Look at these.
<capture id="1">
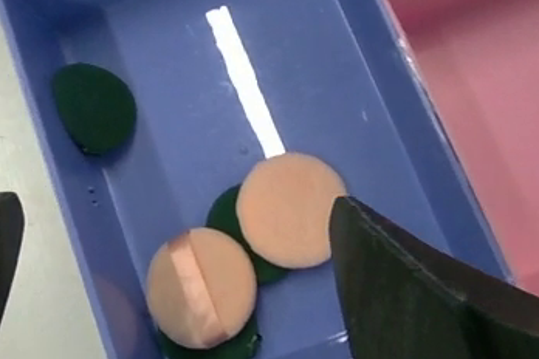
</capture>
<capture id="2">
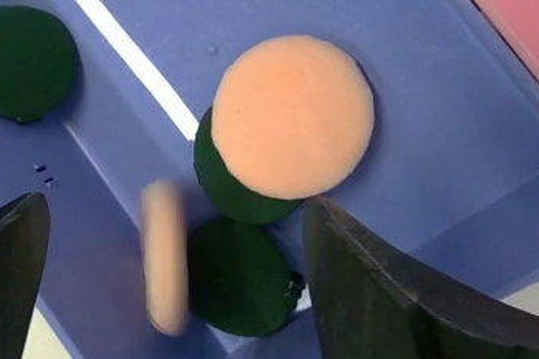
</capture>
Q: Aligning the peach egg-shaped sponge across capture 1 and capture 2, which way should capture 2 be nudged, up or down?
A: down
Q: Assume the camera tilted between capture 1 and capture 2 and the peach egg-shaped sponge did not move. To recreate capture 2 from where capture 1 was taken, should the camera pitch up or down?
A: down
